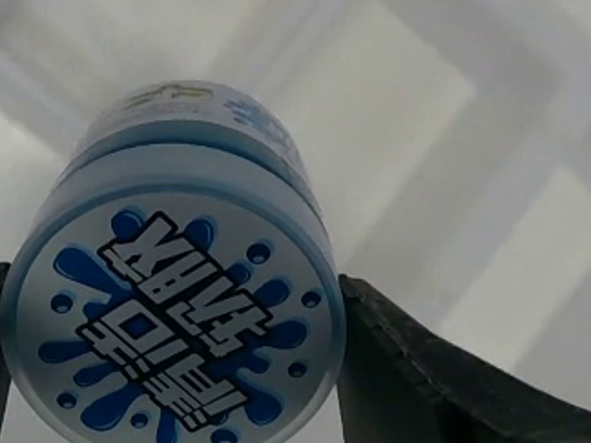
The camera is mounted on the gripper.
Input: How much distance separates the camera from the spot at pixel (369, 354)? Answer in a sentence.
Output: The spot at pixel (369, 354) has a depth from the camera of 11.5 centimetres.
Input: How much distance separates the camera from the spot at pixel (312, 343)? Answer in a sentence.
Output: The spot at pixel (312, 343) has a depth from the camera of 13.1 centimetres.
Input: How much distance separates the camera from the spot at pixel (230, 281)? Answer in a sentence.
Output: The spot at pixel (230, 281) has a depth from the camera of 12.4 centimetres.
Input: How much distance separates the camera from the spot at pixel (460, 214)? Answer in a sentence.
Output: The spot at pixel (460, 214) has a depth from the camera of 41.2 centimetres.
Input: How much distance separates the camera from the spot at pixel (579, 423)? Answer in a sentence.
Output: The spot at pixel (579, 423) has a depth from the camera of 7.7 centimetres.
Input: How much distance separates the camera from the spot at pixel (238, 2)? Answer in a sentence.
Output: The spot at pixel (238, 2) has a depth from the camera of 36.9 centimetres.
